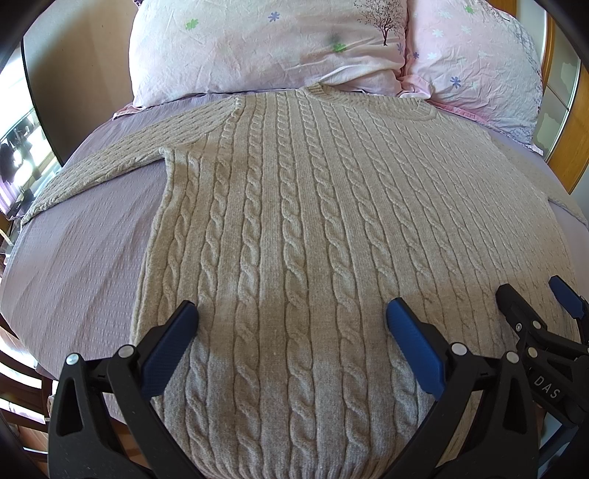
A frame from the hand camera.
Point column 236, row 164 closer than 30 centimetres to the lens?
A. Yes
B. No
A
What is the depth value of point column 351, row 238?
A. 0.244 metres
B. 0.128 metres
B
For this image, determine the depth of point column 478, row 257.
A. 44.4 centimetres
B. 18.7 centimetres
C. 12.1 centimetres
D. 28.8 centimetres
C
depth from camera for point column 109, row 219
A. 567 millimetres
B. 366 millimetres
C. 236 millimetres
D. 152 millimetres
D
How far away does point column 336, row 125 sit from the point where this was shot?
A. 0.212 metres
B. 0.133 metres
A
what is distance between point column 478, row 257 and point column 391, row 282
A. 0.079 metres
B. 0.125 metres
A
